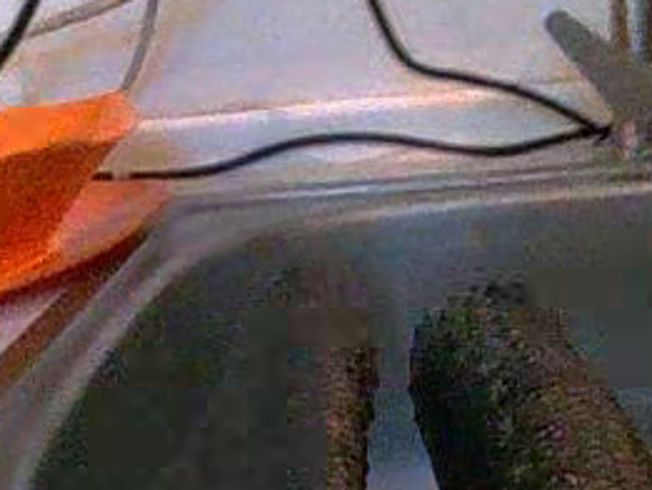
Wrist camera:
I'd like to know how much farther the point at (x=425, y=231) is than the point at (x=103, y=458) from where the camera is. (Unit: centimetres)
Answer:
18.4 cm
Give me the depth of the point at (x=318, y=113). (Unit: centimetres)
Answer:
59.0 cm
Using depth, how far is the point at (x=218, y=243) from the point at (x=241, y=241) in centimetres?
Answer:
1.2 cm
